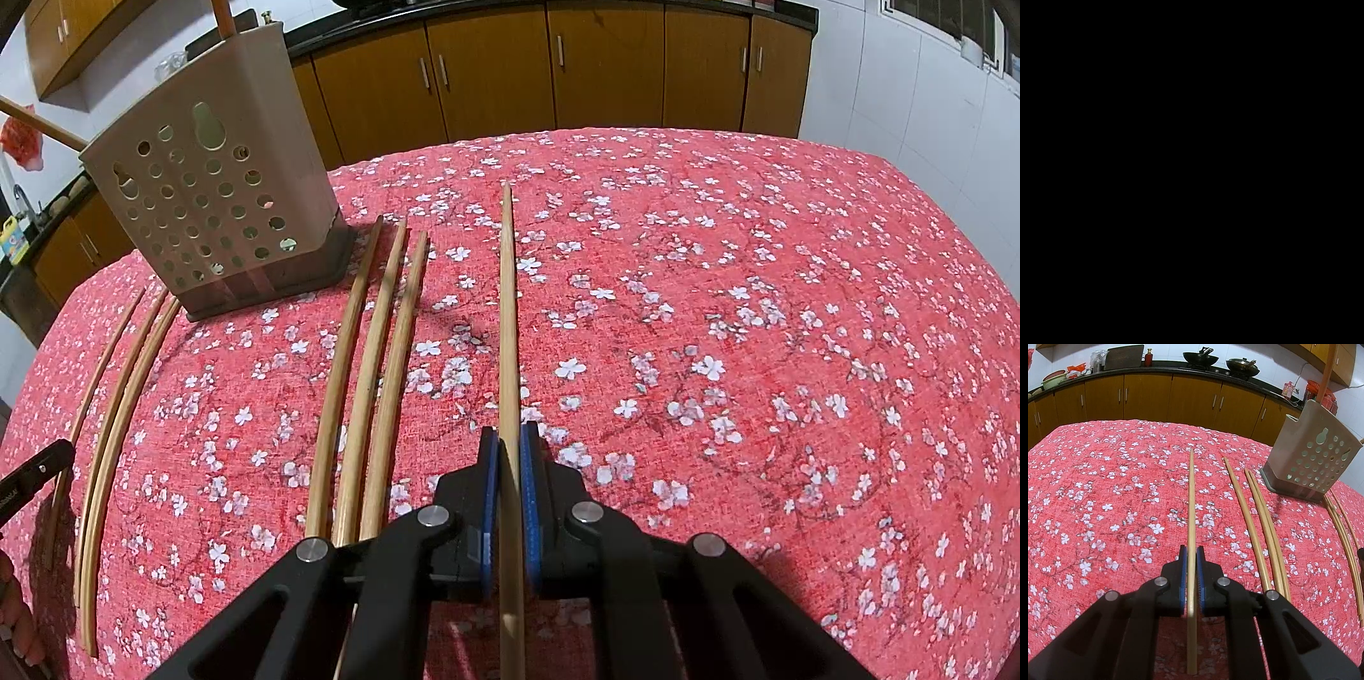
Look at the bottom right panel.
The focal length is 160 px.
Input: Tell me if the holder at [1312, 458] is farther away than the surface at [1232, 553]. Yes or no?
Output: yes
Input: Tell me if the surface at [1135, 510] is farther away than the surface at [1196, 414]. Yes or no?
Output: no
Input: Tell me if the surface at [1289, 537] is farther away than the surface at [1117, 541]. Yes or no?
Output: yes
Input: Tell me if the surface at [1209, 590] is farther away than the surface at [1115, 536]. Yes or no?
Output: no
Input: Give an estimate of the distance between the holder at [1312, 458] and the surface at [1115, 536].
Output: 25.1 cm
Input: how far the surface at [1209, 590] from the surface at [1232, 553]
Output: 7.0 cm
